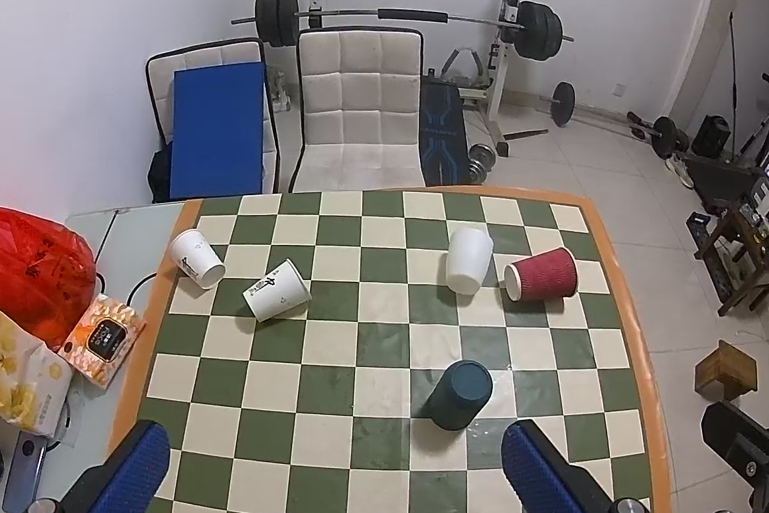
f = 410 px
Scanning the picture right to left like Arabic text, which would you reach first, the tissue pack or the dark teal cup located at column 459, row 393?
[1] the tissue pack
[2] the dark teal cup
2
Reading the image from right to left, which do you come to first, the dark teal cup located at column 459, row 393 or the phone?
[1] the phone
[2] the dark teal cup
2
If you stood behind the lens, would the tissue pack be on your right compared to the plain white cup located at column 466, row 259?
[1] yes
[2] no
2
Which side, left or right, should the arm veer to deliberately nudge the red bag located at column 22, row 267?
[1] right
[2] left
2
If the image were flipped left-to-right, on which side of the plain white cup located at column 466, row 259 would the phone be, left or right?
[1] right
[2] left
1
